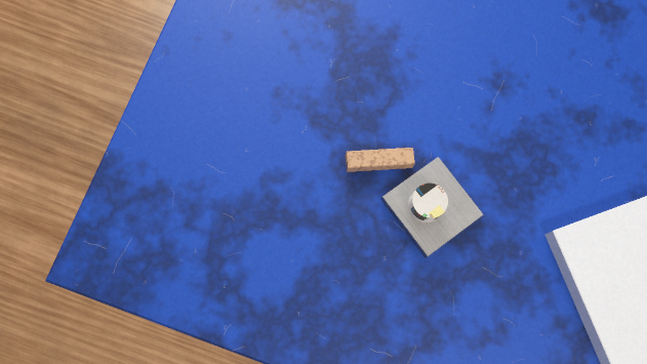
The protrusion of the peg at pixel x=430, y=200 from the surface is 2.2 centimetres.
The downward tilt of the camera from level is 75°.
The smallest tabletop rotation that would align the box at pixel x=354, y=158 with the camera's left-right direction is 5°.
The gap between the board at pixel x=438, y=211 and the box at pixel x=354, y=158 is 0.7 centimetres.
